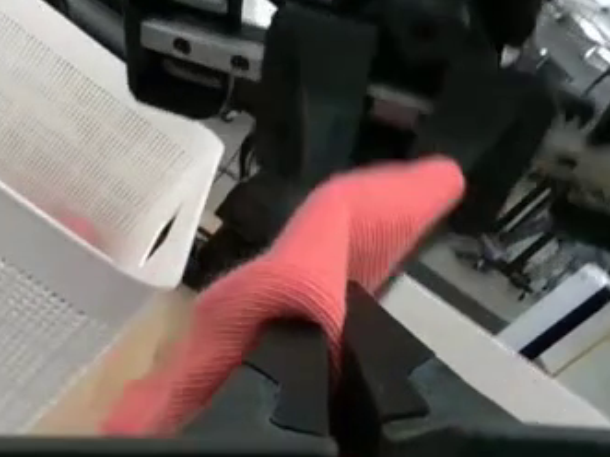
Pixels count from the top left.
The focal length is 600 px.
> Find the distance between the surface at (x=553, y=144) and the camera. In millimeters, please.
187 millimeters
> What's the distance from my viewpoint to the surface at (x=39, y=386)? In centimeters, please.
23.8 centimeters
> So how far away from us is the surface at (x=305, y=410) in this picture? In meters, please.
0.065 meters
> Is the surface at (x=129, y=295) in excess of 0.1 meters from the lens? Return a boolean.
true
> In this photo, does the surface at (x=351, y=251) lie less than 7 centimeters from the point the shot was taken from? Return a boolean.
false
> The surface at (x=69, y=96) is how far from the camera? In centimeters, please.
46.5 centimeters
